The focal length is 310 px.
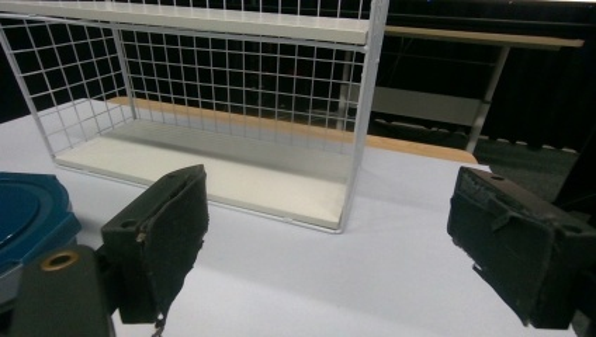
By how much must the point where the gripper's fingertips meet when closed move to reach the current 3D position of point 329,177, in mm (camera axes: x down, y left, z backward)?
(6, -33, -285)

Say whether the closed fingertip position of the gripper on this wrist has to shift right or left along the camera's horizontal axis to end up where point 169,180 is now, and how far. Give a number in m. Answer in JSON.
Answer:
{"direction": "left", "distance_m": 0.044}

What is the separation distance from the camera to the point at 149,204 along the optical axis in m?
0.072

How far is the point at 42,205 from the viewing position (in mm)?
239

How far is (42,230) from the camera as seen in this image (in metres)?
0.216

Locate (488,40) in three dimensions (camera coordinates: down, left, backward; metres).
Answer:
(-0.448, -0.666, -1.058)

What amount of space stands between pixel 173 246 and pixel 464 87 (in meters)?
1.925

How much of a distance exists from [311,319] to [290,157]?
240 millimetres

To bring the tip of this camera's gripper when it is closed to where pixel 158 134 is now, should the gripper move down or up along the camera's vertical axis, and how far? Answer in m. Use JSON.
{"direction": "up", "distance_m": 0.061}

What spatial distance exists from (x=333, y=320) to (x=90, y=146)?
0.415 meters

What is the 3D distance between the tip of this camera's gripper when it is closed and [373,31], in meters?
0.182

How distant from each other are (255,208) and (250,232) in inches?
1.29

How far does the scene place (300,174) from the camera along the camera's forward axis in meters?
0.399

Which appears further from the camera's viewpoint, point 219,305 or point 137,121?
point 137,121

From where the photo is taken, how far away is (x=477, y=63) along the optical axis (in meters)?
1.602

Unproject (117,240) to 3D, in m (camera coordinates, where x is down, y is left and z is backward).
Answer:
(0.015, 0.037, -0.062)

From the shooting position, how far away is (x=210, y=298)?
0.252 m

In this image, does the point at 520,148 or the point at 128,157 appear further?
the point at 520,148

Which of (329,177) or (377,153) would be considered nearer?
(329,177)

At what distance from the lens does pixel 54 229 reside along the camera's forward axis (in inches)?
8.62

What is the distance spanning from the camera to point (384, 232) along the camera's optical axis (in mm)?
332

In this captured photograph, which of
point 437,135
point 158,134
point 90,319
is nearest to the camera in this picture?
point 90,319

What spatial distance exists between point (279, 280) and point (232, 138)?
27.1 cm

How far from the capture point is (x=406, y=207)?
37.4cm

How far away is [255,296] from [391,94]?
1.459 metres

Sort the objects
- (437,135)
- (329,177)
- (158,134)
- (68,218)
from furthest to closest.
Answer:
1. (437,135)
2. (158,134)
3. (329,177)
4. (68,218)

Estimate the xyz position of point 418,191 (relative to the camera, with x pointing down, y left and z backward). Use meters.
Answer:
(0.031, -0.159, -0.403)
